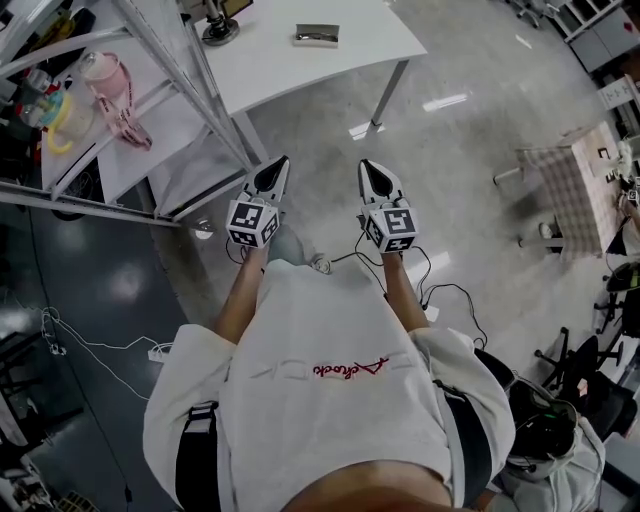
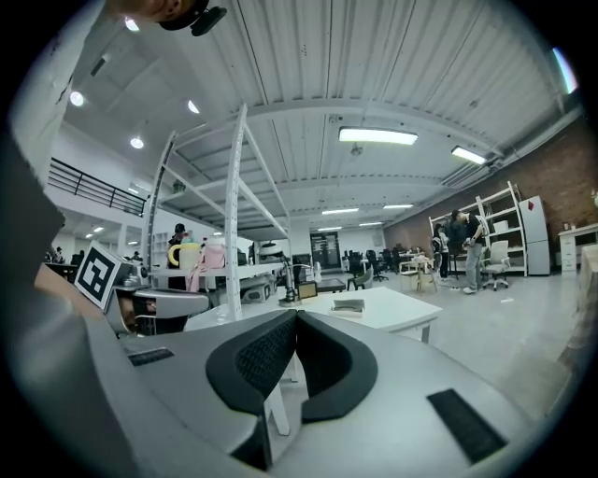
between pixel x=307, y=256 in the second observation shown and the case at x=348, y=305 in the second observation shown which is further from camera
pixel x=307, y=256 in the second observation shown
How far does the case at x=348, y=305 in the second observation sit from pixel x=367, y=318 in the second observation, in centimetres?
12.8
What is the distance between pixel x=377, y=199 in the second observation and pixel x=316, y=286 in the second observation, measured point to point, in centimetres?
473.9
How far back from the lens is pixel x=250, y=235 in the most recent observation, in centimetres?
183.0
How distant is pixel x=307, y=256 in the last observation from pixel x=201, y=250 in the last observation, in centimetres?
443.9
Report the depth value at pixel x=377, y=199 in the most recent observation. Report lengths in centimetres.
452.7
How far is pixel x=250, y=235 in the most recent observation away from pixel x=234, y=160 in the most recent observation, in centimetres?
134.5
